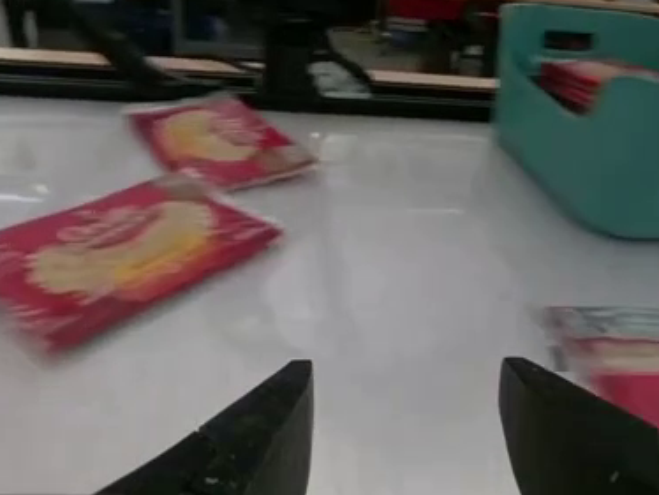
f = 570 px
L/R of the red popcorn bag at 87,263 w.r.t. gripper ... left
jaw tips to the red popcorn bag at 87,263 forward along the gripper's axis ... 0.198 m
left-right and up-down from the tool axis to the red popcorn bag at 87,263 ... left by 0.154 m; down by 0.043 m
